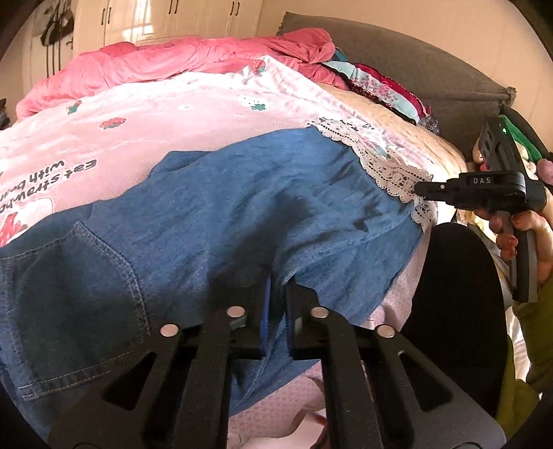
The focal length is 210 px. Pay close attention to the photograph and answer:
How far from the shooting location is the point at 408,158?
14.87 inches

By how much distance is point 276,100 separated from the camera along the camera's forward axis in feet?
1.41

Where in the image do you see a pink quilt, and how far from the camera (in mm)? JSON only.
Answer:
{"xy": [172, 65], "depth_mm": 549}

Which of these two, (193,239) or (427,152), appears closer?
(193,239)

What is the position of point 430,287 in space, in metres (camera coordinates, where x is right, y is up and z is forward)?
(0.176, -0.077, 0.186)

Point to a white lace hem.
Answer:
(386, 169)

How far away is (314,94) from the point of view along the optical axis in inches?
20.30

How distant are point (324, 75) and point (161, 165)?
112.4cm

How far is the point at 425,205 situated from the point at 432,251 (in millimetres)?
63

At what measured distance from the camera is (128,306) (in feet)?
0.29

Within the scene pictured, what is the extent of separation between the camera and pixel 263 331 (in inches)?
2.71

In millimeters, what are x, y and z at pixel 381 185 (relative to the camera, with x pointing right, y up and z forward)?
(128, 41, 234)

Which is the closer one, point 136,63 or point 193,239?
point 193,239

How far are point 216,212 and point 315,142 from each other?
0.576ft

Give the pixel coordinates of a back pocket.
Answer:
(76,296)

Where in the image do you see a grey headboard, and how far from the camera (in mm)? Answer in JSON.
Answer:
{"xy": [414, 62], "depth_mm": 868}

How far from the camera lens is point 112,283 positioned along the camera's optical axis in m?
0.09

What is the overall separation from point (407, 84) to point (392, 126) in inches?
31.60

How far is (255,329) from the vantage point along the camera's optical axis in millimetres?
68

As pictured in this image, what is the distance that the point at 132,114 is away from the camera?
30.5 centimetres

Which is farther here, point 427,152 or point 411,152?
point 427,152

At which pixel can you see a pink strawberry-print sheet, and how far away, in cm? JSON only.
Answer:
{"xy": [138, 114], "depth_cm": 30.5}
